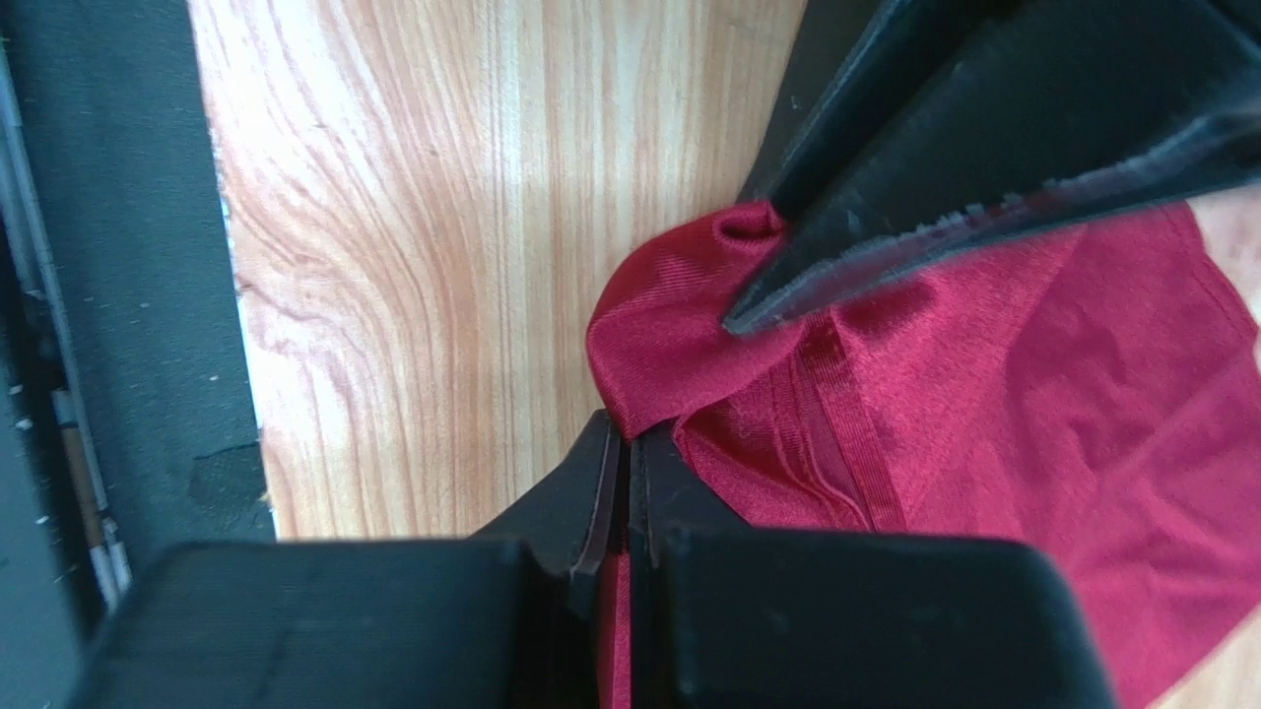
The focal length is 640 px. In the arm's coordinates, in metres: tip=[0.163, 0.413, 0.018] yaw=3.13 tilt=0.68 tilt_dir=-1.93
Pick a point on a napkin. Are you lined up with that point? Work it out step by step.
Napkin: pixel (1008, 415)
Spot straight below the gripper: (616, 420)
Gap right in the image ≈ 0.113 m
Gap up in the image ≈ -0.009 m
Image right, in the arm's axes = (cos(yaw), sin(yaw)) = (cos(3.13), sin(3.13)) = (-1.000, 0.012)
Image up, in the arm's axes = (-sin(yaw), cos(yaw)) = (-0.012, -1.000)
Move = gap right * image right + gap up * image up = 0.113 * (-1.000, 0.012) + (-0.009) * (-0.012, -1.000) = (-0.113, 0.010) m
Goal = tip + move = (0.163, 0.413) + (-0.113, 0.010) = (0.050, 0.423) m
Distance to move = sqrt((-0.113)^2 + 0.010^2) = 0.113 m
Lined up (within 0.02 m)? 0.113 >= 0.02, so no
